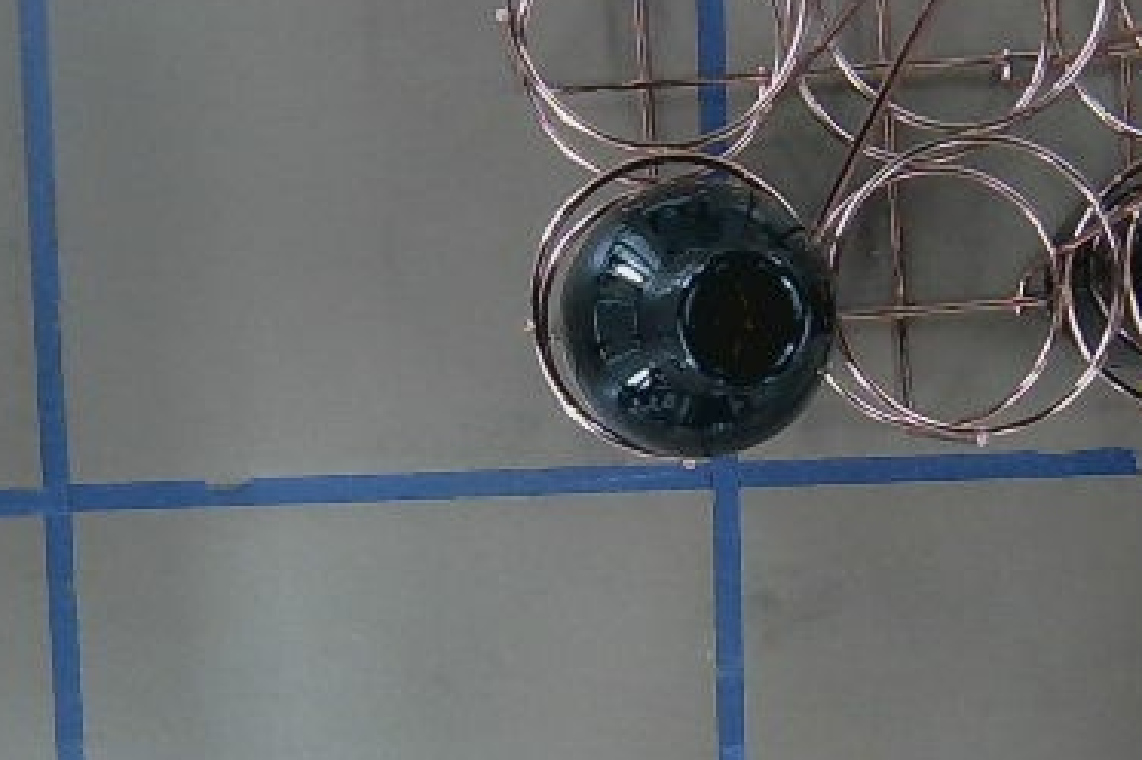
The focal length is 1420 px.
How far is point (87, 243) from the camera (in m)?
0.51
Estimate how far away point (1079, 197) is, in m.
0.52
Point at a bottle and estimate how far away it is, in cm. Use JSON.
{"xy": [696, 307], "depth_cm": 26.5}
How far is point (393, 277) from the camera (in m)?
0.51
